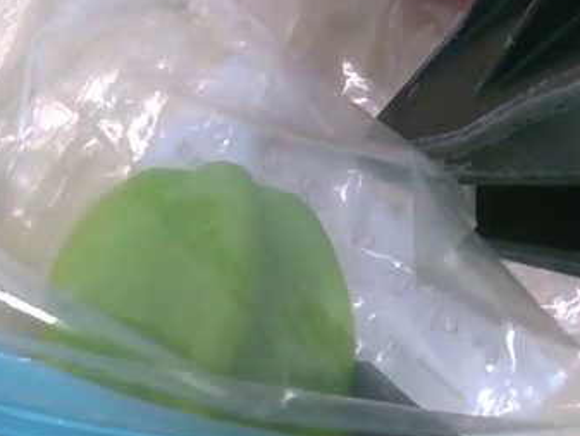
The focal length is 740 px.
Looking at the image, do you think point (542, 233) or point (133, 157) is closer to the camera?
point (542, 233)

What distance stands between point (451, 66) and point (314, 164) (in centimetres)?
5.2

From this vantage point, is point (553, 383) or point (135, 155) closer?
point (135, 155)

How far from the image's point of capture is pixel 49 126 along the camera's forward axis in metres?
0.157

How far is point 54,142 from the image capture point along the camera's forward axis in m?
0.157

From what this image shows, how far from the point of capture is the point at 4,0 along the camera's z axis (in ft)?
0.499

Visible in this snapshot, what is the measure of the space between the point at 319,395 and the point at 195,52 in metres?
0.085

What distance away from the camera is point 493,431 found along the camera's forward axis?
0.196 m

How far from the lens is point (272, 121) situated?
0.170 metres

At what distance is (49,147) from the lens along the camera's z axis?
0.157 m

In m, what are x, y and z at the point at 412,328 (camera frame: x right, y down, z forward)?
(0.030, 0.028, 0.187)

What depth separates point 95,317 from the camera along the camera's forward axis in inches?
4.40

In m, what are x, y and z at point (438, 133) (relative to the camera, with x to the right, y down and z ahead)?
(0.023, -0.013, 0.120)

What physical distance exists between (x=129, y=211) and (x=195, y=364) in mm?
31

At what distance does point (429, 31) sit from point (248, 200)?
83mm

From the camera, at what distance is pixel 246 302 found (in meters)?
0.114

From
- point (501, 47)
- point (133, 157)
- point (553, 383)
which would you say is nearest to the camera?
point (501, 47)

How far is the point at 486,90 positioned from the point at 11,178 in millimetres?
98

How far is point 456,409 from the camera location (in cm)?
19.5

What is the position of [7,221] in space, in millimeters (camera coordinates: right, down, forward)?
(-60, 1, 154)

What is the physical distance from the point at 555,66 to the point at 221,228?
5.4 centimetres

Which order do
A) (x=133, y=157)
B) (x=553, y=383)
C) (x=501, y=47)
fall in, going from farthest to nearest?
(x=553, y=383)
(x=133, y=157)
(x=501, y=47)
